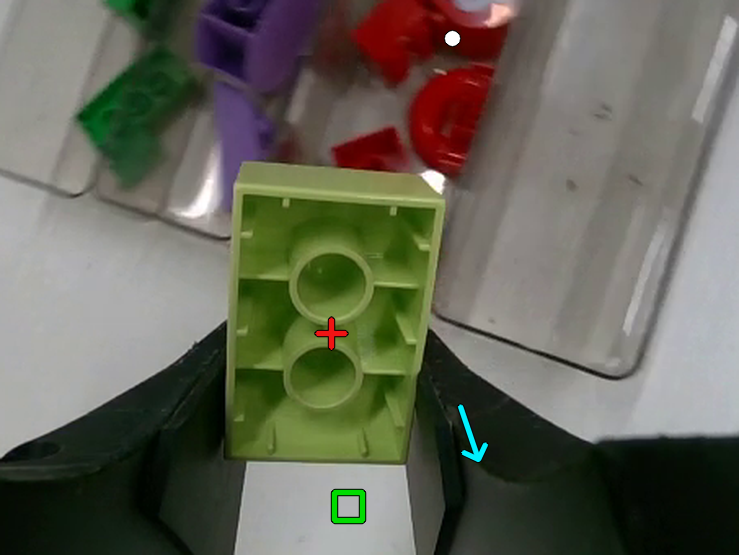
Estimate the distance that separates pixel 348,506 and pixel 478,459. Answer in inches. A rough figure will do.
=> 10 inches
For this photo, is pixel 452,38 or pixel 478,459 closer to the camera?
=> Pixel 478,459
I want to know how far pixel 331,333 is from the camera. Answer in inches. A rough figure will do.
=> 4 inches
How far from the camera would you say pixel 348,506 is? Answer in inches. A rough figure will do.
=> 12 inches
